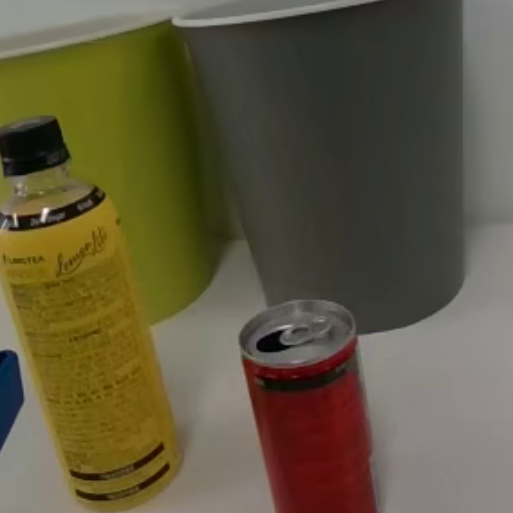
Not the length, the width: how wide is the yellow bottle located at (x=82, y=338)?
0.061 metres or so.
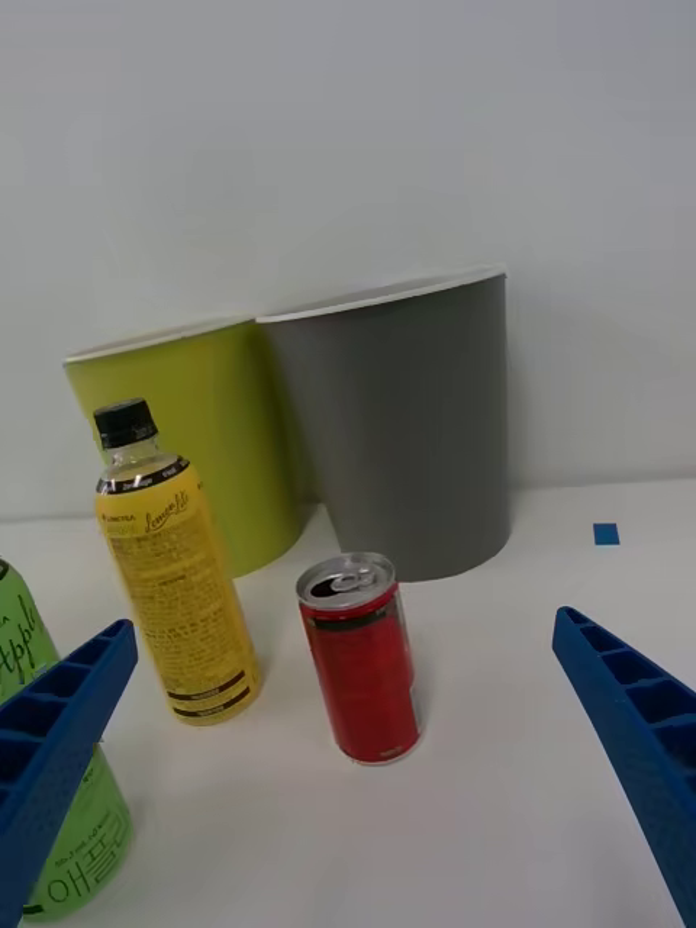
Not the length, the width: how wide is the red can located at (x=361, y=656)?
0.050 metres or so.
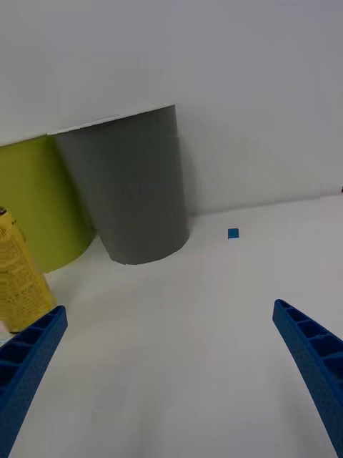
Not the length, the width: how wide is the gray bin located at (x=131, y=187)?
0.165 metres or so.
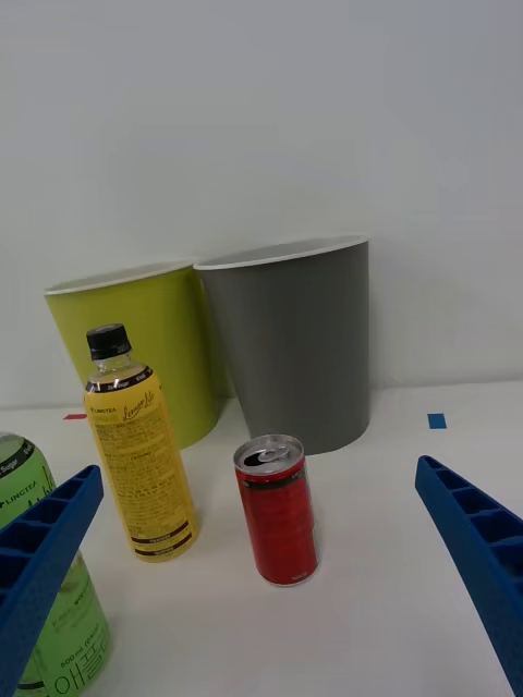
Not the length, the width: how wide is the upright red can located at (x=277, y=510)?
0.050 metres or so.
